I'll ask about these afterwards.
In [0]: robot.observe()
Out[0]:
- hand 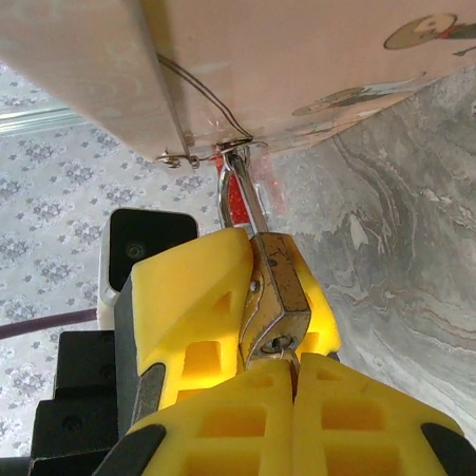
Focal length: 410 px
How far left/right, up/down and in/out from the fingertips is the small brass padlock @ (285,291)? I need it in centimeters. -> Approximately 0.2 cm to the left, 1.3 cm up and 1.5 cm forward.
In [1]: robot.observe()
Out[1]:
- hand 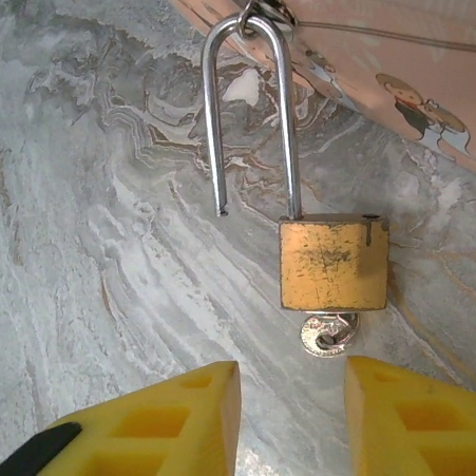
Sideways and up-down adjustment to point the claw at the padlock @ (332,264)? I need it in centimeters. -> 1.1 cm to the right and 1.6 cm up to line up with the padlock @ (332,264).
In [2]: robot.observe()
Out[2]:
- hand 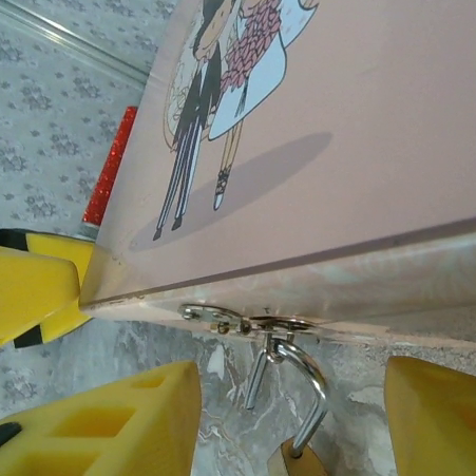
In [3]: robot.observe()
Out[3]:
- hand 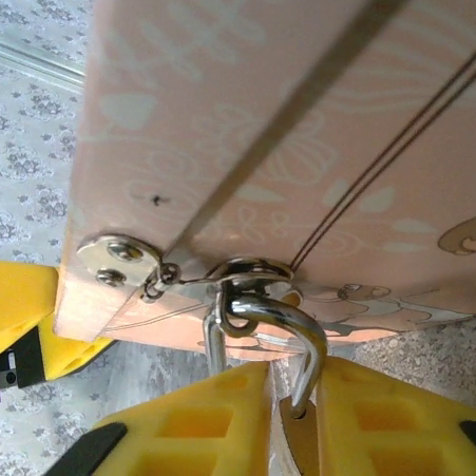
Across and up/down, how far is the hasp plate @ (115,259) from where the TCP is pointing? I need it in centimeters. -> 3.6 cm to the left and 3.0 cm up to line up with the hasp plate @ (115,259).
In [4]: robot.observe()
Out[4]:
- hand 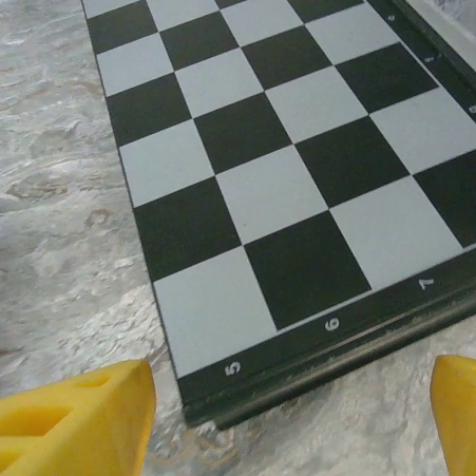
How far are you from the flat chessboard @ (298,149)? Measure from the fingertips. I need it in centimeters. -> Something like 12.3 cm.
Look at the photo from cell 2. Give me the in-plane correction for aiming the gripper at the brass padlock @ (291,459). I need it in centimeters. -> Move the gripper 0.0 cm to the left and 6.5 cm down.
